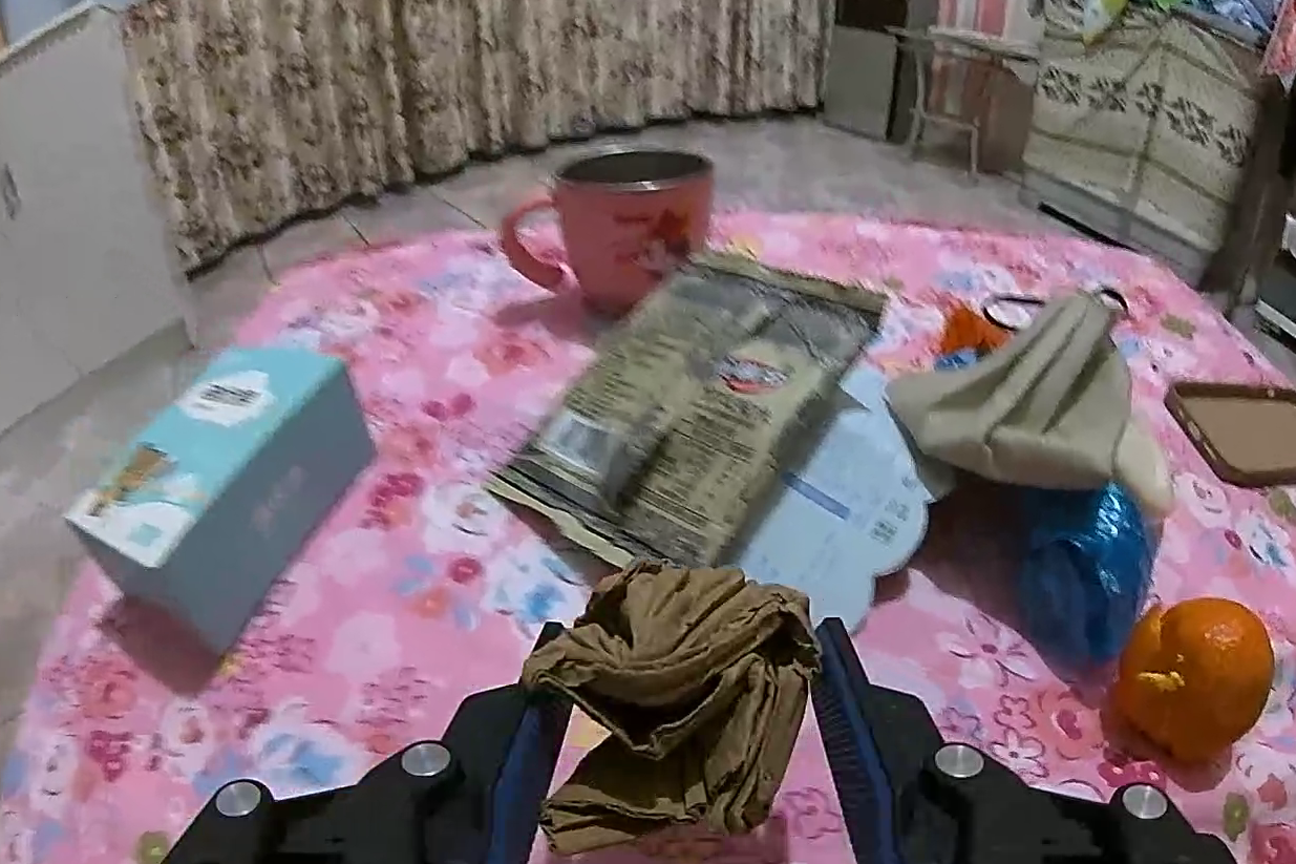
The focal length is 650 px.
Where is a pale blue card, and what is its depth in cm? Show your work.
Pixel: (848, 515)
Endpoints: (802, 465), (921, 541)
Size in pixels = √((921 - 802)² + (541 - 465)²) = 141 px
Actual size ≈ 4.3 cm
Depth = focal length × actual size / size in pixels = 650 × 4.3 / 141 = 19.8 cm
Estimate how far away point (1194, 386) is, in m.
0.276
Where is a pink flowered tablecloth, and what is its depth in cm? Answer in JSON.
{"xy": [376, 652], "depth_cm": 17.2}
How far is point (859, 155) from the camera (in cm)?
219.9
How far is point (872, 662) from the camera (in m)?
0.173
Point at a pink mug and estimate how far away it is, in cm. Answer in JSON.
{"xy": [633, 232], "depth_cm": 27.3}
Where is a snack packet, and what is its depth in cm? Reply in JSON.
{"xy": [701, 421], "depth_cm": 19.5}
